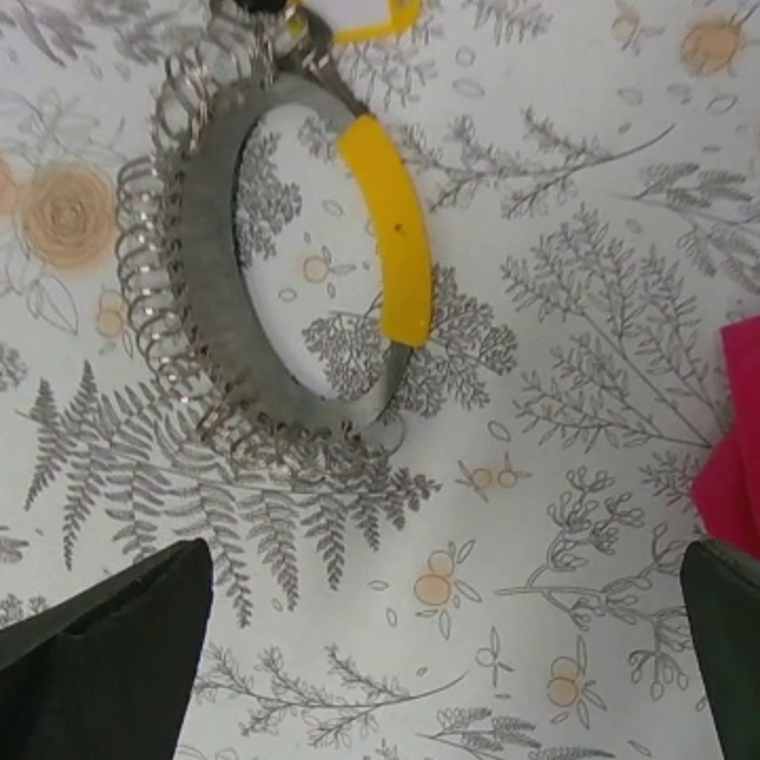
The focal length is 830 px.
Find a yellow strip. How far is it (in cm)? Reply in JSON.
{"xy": [368, 148], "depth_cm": 28.8}
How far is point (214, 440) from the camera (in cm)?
30.3
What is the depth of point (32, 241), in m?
0.310
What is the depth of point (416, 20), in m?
0.290
